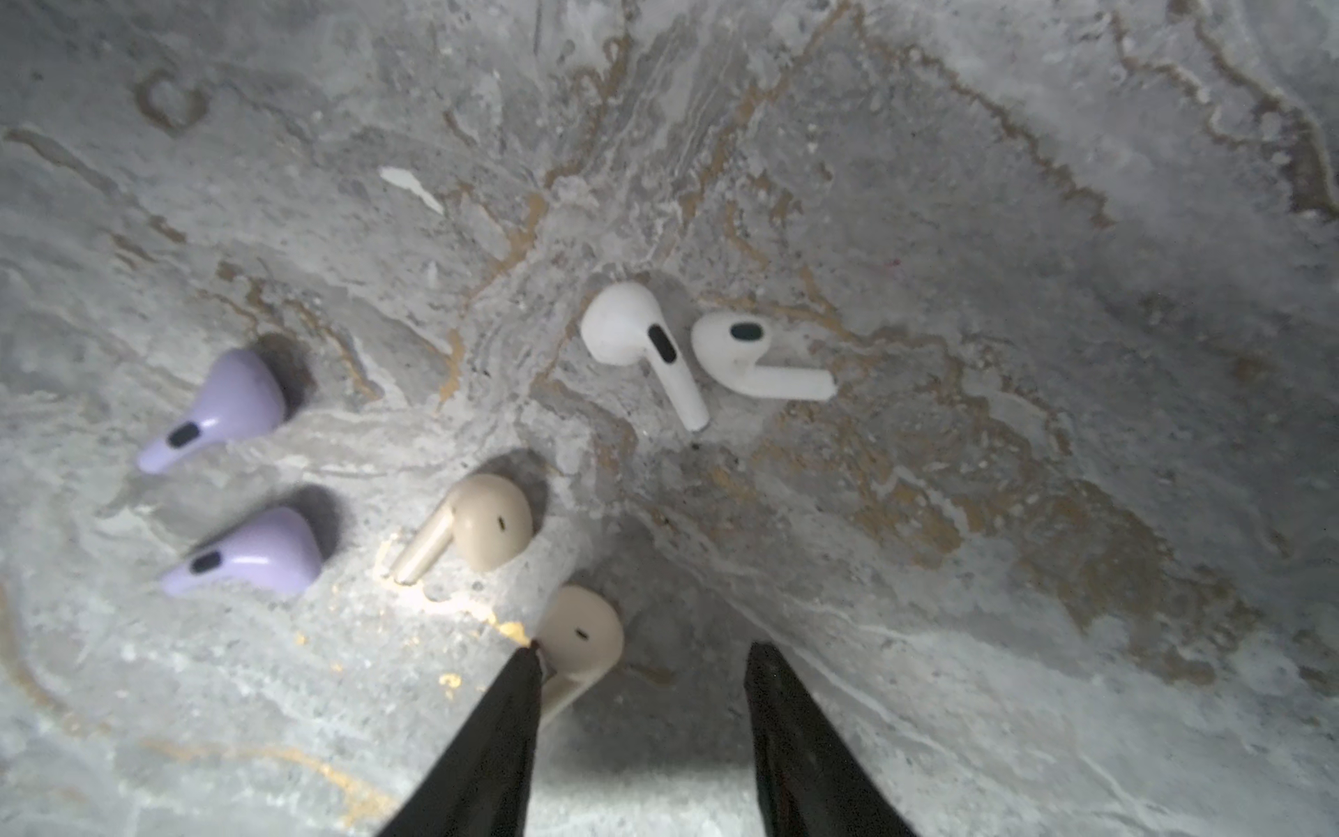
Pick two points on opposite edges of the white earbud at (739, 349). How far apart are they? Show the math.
Actual span ≈ 2.8 cm
Edge pixels: (701, 318), (801, 399)
Span in pixels = √((801 - 701)² + (399 - 318)²) = 129 px
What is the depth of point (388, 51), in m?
0.097
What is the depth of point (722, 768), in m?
0.107
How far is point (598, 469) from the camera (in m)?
0.103
